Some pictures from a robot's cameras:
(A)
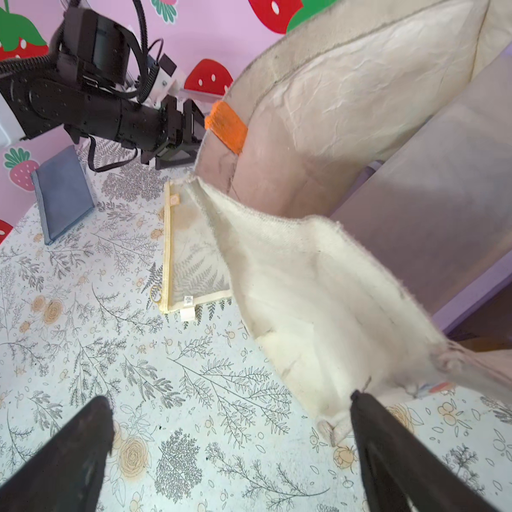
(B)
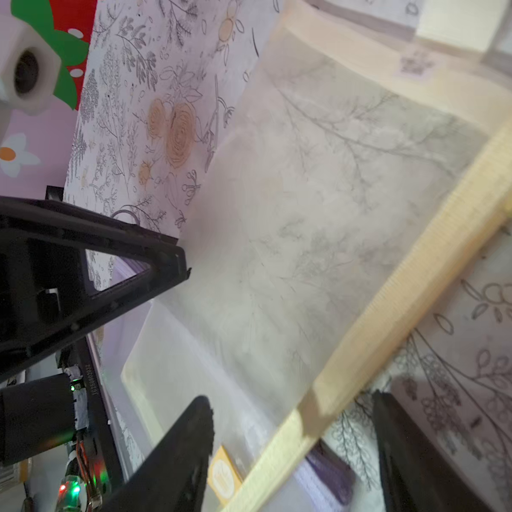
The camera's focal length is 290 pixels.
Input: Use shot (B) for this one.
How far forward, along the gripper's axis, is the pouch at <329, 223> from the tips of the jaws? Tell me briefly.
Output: 43 mm from the fingertips.
